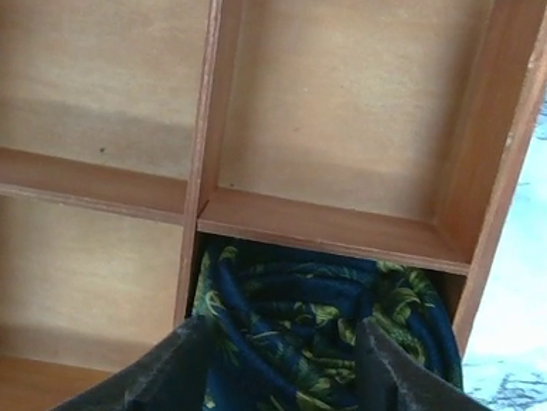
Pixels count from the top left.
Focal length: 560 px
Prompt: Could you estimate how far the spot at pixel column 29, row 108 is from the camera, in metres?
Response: 0.197 m

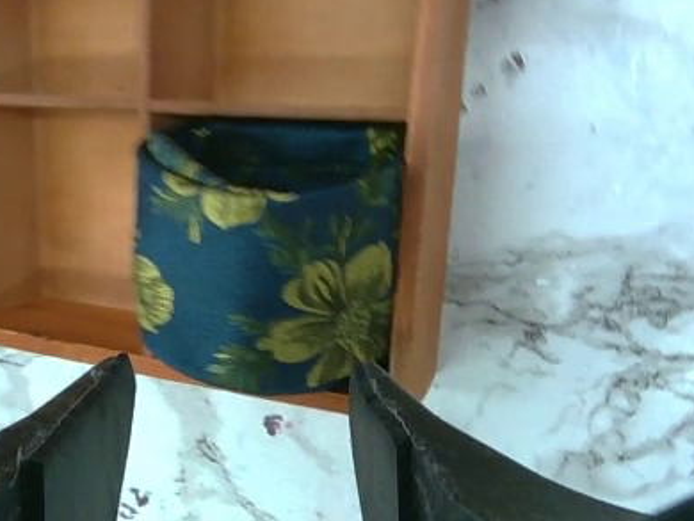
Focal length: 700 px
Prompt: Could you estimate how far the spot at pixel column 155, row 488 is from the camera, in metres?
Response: 0.296 m

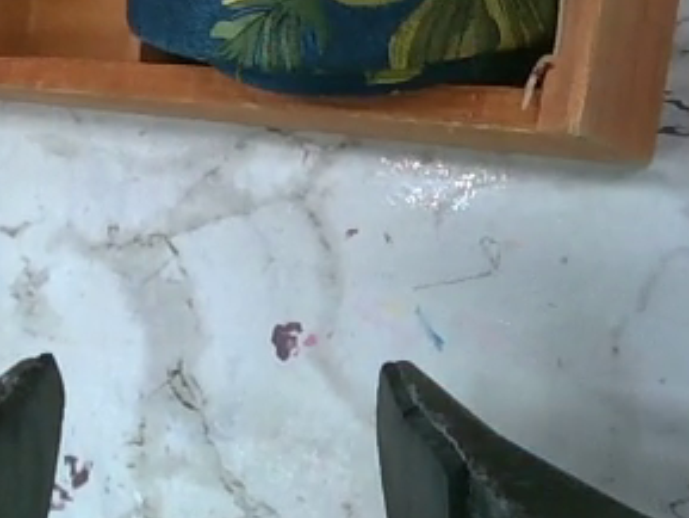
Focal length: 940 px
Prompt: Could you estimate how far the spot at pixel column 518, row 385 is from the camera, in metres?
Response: 0.193 m

